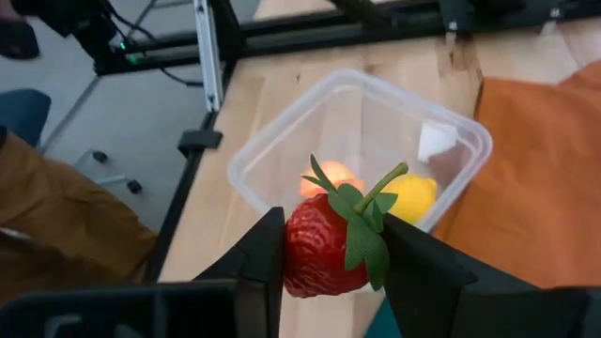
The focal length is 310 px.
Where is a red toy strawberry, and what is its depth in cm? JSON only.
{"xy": [336, 252], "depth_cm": 9.0}
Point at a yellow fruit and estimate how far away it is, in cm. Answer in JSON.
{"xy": [414, 188], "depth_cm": 25.3}
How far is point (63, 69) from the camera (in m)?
2.416
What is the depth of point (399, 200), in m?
0.252
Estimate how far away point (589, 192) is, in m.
0.249
